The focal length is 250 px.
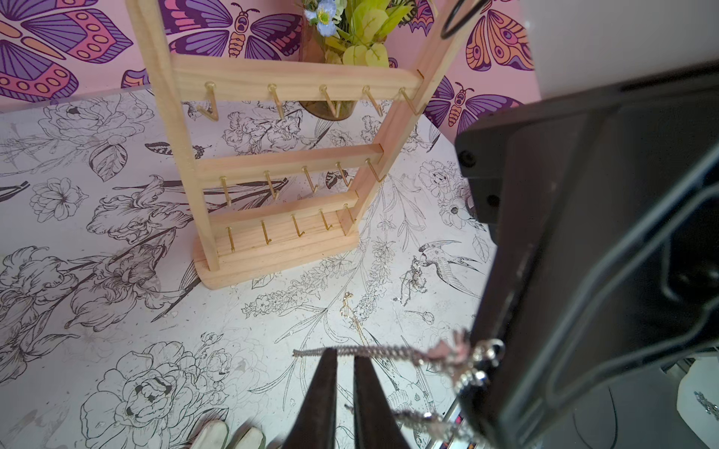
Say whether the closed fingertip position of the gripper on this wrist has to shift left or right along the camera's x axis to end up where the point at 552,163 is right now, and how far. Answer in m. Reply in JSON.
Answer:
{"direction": "right", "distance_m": 0.057}

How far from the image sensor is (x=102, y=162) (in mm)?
376

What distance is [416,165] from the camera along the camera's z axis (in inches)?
23.48

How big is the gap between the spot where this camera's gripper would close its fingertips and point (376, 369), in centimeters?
31.2

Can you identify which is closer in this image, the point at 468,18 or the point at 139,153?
the point at 468,18

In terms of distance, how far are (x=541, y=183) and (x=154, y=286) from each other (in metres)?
0.41

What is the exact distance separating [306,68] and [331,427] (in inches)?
7.86

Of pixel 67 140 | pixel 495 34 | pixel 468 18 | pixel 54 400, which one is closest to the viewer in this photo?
pixel 468 18

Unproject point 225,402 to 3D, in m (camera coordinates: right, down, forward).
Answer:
(-0.143, 0.200, 0.294)

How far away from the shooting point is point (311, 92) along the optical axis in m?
0.20

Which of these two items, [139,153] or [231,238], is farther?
[139,153]

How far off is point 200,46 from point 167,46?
48.1cm

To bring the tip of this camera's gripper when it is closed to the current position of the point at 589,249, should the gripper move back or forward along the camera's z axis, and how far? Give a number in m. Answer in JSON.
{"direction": "back", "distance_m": 0.041}

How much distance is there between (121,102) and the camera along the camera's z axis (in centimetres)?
43.1

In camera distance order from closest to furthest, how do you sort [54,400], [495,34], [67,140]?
[54,400] < [67,140] < [495,34]

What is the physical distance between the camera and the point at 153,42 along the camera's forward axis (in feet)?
0.42

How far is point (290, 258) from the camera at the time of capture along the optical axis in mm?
384

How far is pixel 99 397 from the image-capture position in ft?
0.87

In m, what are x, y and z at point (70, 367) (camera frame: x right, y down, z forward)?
(-0.296, 0.148, 0.268)

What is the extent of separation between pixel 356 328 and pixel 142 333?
271 mm

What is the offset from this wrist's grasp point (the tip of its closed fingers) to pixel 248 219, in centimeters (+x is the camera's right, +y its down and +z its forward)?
(-12.0, -5.2, 21.2)

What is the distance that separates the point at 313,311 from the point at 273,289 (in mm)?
66

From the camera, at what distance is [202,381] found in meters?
0.30

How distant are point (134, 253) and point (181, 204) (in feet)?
0.28

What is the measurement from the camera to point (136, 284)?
1.051ft

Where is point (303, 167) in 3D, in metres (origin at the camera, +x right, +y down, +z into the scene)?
(-0.047, -0.052, 0.268)

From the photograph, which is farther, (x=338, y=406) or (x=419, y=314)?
(x=419, y=314)
